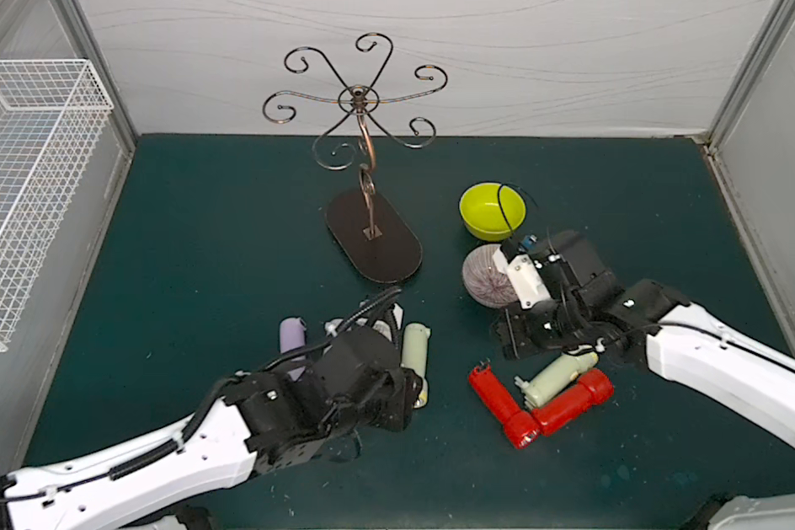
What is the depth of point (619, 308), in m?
0.608
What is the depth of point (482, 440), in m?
0.861
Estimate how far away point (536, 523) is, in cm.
79.9
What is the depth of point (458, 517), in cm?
79.7
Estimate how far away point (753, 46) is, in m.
1.100
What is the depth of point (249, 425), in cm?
53.9
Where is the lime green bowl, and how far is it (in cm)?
(485, 207), 109.7 cm
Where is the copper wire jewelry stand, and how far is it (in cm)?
(358, 97), 84.2 cm
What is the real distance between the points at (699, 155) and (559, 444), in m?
0.683
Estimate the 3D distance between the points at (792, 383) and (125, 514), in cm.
53.3
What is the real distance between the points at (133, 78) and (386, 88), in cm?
55.9
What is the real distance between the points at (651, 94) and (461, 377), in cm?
67.4
